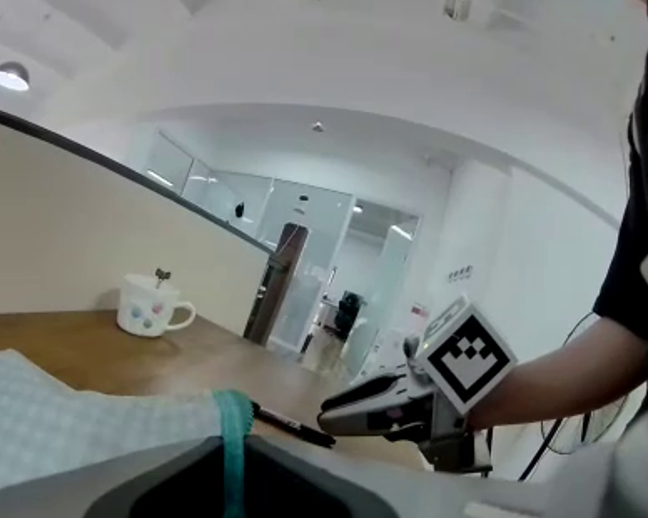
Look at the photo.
[request] Is the point at (161, 161) less than 100 centimeters out from the lens?
[reply] No
[request] How far is the point at (363, 314) from me, looking through this camera, in centimetres? Use a full sentence.
[reply] From the viewpoint of this photo, the point at (363, 314) is 389 centimeters away.
[request] Work out how far the point at (303, 119) is from the camera's viewpoint. (Unit: centimetres) Use a full sentence.
[reply] The distance from the camera to the point at (303, 119) is 207 centimeters.
[request] Quick one: the point at (249, 391) or the point at (261, 306), which is farther out from the camera? Use a full sentence.
[reply] In this photo, of the point at (261, 306) and the point at (249, 391), the more distant one is the point at (261, 306).
